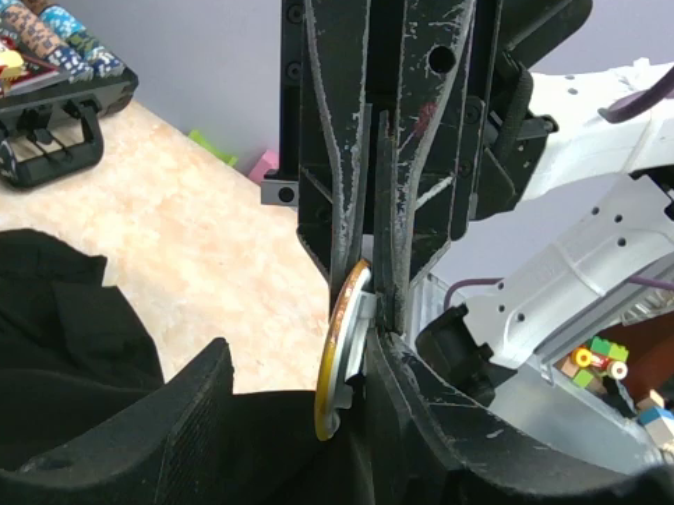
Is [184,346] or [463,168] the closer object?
[463,168]

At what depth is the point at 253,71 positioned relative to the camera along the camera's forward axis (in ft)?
2.547

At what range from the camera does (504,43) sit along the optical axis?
0.278m

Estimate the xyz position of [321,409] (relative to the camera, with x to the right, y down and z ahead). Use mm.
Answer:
(-4, 36, 138)

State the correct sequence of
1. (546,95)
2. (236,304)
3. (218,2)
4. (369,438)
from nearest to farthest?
(369,438) → (546,95) → (236,304) → (218,2)

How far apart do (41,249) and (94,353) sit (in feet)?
0.437

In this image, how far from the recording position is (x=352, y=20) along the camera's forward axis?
0.178m

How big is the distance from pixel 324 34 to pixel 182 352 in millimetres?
414

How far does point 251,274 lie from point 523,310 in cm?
29.5

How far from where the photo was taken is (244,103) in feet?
2.627

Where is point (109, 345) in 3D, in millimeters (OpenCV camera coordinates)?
(-172, 70, 443)

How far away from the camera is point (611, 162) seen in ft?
1.259

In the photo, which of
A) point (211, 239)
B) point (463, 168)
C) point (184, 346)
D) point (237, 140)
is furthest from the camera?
point (237, 140)

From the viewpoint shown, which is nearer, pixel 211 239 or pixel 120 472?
pixel 120 472

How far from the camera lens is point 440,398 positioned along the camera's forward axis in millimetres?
103

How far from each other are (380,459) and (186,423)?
4.4 cm

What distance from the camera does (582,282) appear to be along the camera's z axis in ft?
1.685

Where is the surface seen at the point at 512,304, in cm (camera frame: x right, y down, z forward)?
(15.4, 4.7, 54.0)

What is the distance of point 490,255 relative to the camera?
0.892 meters

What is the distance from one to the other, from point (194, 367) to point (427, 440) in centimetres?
5.4

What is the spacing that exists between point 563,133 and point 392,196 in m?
0.225

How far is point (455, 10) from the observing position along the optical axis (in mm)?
178

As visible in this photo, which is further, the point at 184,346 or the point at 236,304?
the point at 236,304
